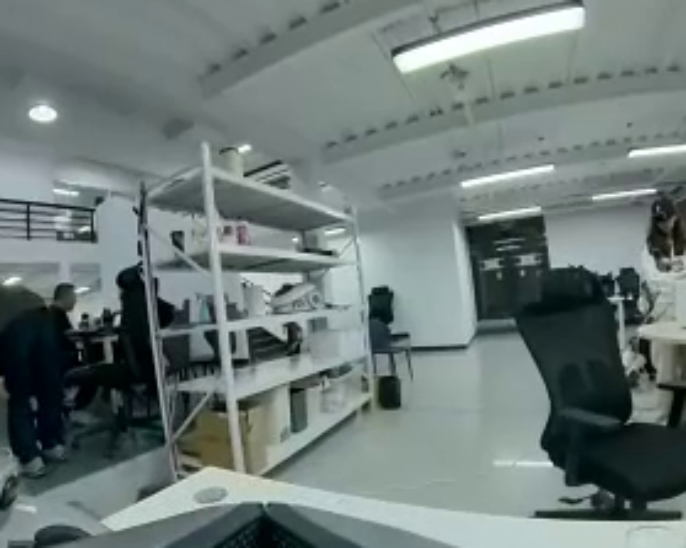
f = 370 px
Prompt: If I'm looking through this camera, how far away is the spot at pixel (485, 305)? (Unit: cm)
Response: 523.7 centimeters

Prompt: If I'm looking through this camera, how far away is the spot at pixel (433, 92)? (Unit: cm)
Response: 306.0 centimeters

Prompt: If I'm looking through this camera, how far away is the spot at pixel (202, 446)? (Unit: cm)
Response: 164.6 centimeters

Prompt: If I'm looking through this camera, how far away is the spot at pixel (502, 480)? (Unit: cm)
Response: 169.2 centimeters

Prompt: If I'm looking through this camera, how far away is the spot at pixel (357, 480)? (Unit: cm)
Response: 178.9 centimeters

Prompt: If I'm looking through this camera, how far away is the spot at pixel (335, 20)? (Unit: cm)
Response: 192.2 centimeters

